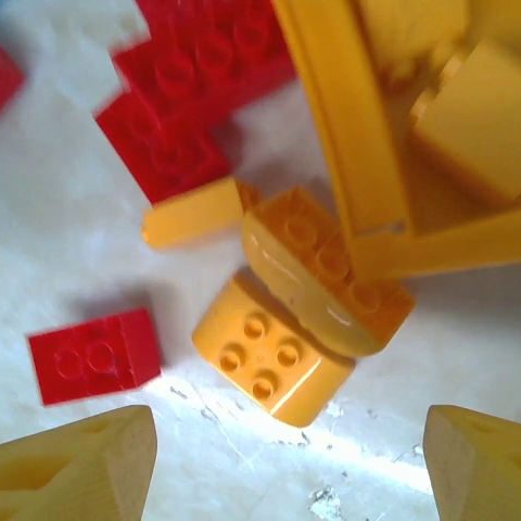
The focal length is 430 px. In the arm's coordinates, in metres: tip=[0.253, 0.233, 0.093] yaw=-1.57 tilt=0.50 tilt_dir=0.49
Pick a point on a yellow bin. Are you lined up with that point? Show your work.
Yellow bin: at (342, 142)
Spot straight below the gripper: (333, 358)
Offset right in the image ≈ 0.005 m
Offset up in the image ≈ 0.075 m
Image right, in the arm's axes = (cos(yaw), sin(yaw)) = (cos(-1.57), sin(-1.57)) = (0.001, -1.000)
Image up, in the arm's axes = (-sin(yaw), cos(yaw)) = (1.000, 0.001)
Move = offset right · image right + offset up · image up = 0.005 · (0.001, -1.000) + 0.075 · (1.000, 0.001) = (0.075, -0.005) m
Goal = tip + move = (0.253, 0.233) + (0.075, -0.005) = (0.328, 0.228) m
Length of the move = √(0.075² + (-0.005)²) = 0.075 m
Lined up (within 0.02 m)? 0.075 ≥ 0.02, so no
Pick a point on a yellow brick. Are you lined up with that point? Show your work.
Yellow brick: at (271, 356)
Spot straight below the gripper: (333, 358)
Offset right in the image ≈ -0.023 m
Offset up in the image ≈ 0.001 m
Image right, in the arm's axes = (cos(yaw), sin(yaw)) = (cos(-1.57), sin(-1.57)) = (0.001, -1.000)
Image up, in the arm's axes = (-sin(yaw), cos(yaw)) = (1.000, 0.001)
Move = offset right · image right + offset up · image up = -0.023 · (0.001, -1.000) + 0.001 · (1.000, 0.001) = (0.001, 0.023) m
Goal = tip + move = (0.253, 0.233) + (0.001, 0.023) = (0.254, 0.256) m
Length of the move = √(0.001² + 0.023²) = 0.023 m
Lined up (within 0.02 m)? 0.023 ≥ 0.02, so no
